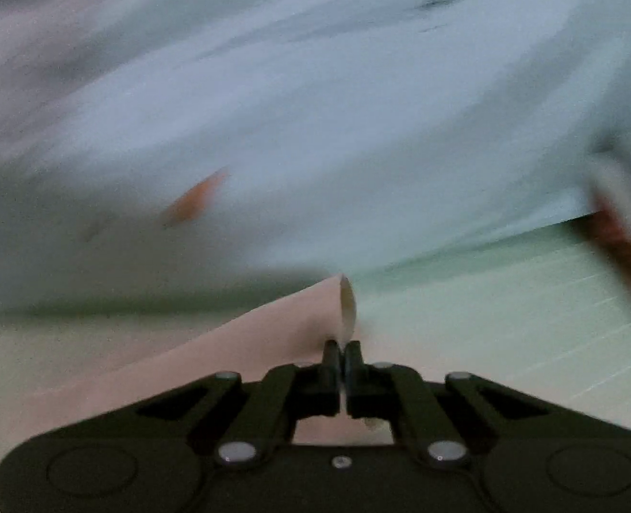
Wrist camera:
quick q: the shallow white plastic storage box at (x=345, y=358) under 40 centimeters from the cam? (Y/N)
I can't find the shallow white plastic storage box in this picture.
what is distance between the spot at (x=129, y=259) and the spot at (x=38, y=196)
Measure in cm.
Roughly 13.6 centimeters in a straight line.
Guess how far the pale sheet at (x=338, y=120) is from the lens. Measure in cm.
Depth: 29.9 centimeters.
